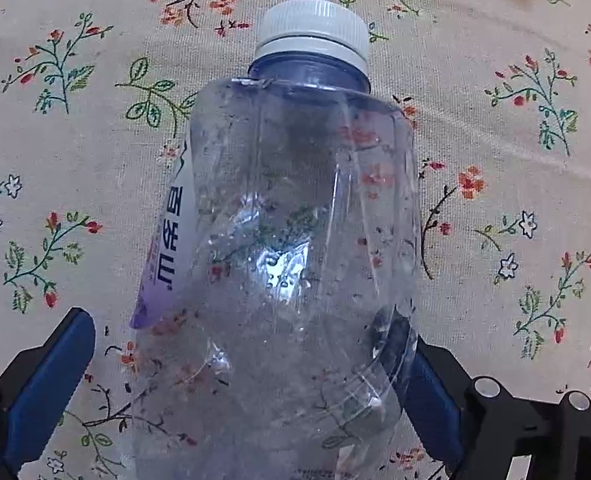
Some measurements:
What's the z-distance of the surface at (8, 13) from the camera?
4.4 inches

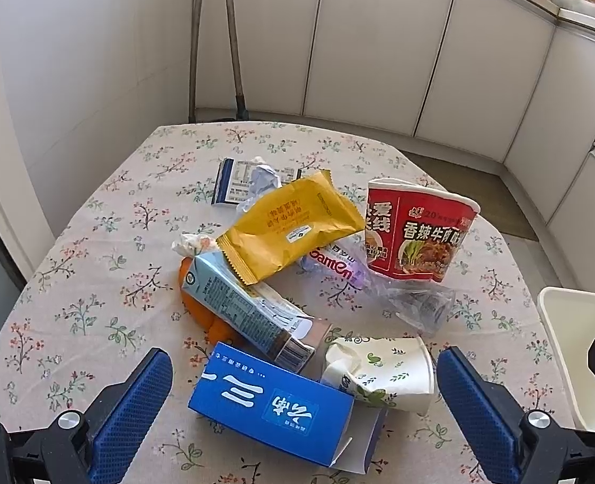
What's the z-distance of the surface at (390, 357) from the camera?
9.6 inches

